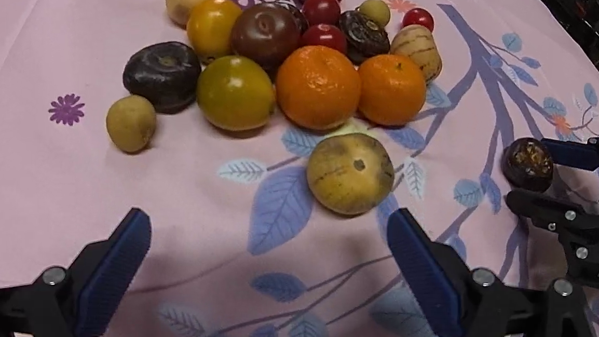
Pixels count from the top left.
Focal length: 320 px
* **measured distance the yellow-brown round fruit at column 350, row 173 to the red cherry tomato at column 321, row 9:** 13.2 centimeters
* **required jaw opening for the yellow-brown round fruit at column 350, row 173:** 4.0 centimeters
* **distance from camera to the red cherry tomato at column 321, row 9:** 21.7 centimeters
